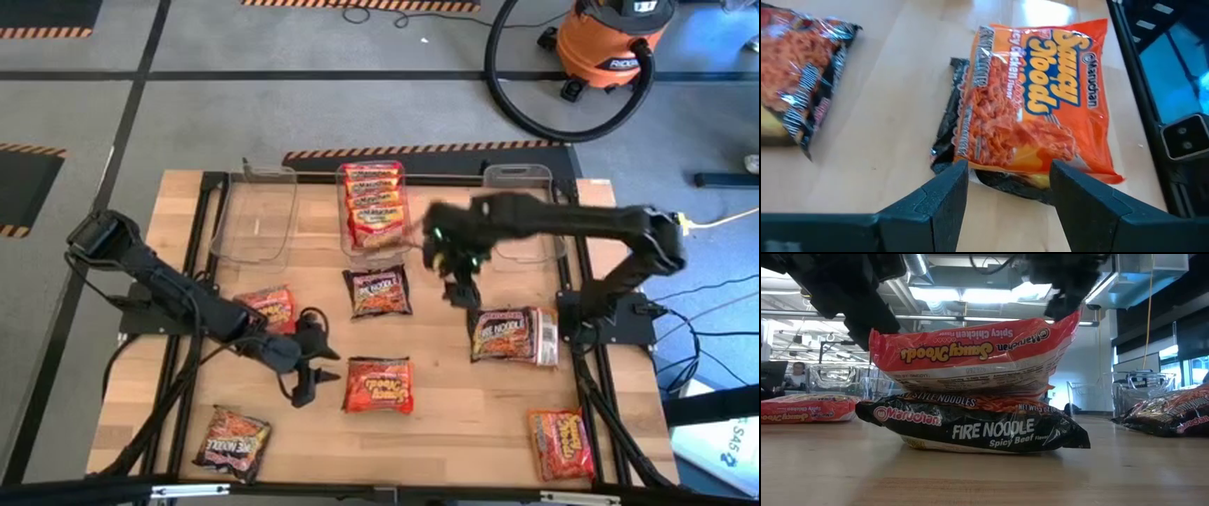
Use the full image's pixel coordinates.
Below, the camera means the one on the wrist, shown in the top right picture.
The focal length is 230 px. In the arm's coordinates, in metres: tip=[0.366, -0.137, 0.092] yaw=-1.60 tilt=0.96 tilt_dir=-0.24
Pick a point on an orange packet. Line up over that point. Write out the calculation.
Orange packet: pixel (1041, 98)
Spot straight below the gripper: (966, 211)
Offset right in the image ~ 0.034 m
Offset up in the image ~ 0.062 m
Image right, in the arm's axes = (cos(yaw), sin(yaw)) = (cos(-1.60), sin(-1.60)) = (-0.029, -1.000)
Image up, in the arm's axes = (-sin(yaw), cos(yaw)) = (1.000, -0.029)
Move = offset right * image right + offset up * image up = 0.034 * (-0.029, -1.000) + 0.062 * (1.000, -0.029) = (0.061, -0.036) m
Target = tip + move = (0.366, -0.137) + (0.061, -0.036) = (0.427, -0.173) m
Length of the move = sqrt(0.061**2 + (-0.036)**2) = 0.071 m
Lined up to begin with (within 0.02 m)? 0.071 >= 0.02, so no
